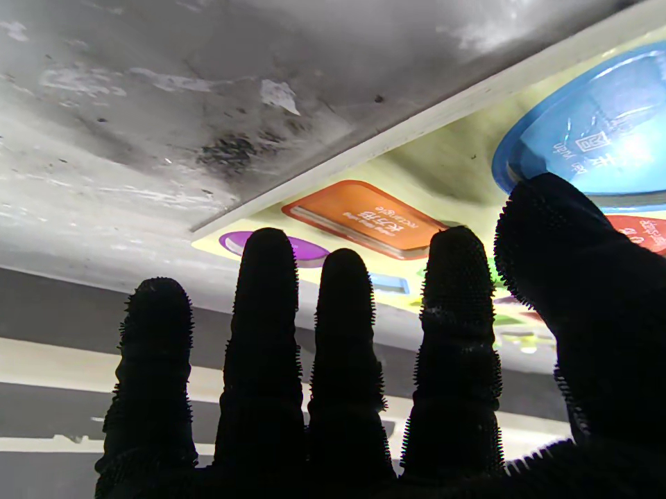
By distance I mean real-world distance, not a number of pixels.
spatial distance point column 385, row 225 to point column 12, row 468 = 17.3 inches
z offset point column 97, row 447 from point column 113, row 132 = 11.6 inches
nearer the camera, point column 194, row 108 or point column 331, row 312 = point column 194, row 108
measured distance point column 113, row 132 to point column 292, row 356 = 2.9 inches
